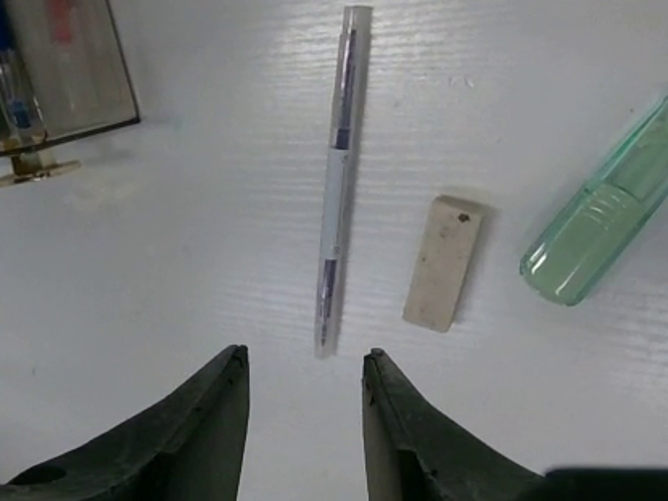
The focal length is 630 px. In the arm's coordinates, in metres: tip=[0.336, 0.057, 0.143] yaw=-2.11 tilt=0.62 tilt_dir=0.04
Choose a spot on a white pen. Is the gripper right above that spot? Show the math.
White pen: pixel (354, 42)
Spot straight below the gripper: (423, 229)
Offset right in the image ≈ -0.033 m
Offset up in the image ≈ 0.070 m
Image right, in the arm's axes = (cos(yaw), sin(yaw)) = (cos(-2.11), sin(-2.11)) = (-0.513, -0.858)
Image up, in the arm's axes = (-sin(yaw), cos(yaw)) = (0.858, -0.513)
Move = offset right × image right + offset up × image up = -0.033 × (-0.513, -0.858) + 0.070 × (0.858, -0.513) = (0.077, -0.008) m
New position = tip + move = (0.336, 0.057) + (0.077, -0.008) = (0.413, 0.049) m
Distance to move = √(0.077² + (-0.008)²) = 0.077 m
Lined up (within 0.02 m)? 0.077 ≥ 0.02, so no
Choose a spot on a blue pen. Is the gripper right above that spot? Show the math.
Blue pen: pixel (15, 87)
Spot straight below the gripper: (423, 229)
Offset right in the image ≈ -0.202 m
Offset up in the image ≈ 0.049 m
Image right, in the arm's axes = (cos(yaw), sin(yaw)) = (cos(-2.11), sin(-2.11)) = (-0.513, -0.858)
Image up, in the arm's axes = (-sin(yaw), cos(yaw)) = (0.858, -0.513)
Move = offset right × image right + offset up × image up = -0.202 × (-0.513, -0.858) + 0.049 × (0.858, -0.513) = (0.146, 0.148) m
New position = tip + move = (0.336, 0.057) + (0.146, 0.148) = (0.482, 0.205) m
Distance to move = √(0.146² + 0.148²) = 0.208 m
Lined up (within 0.02 m)? 0.208 ≥ 0.02, so no
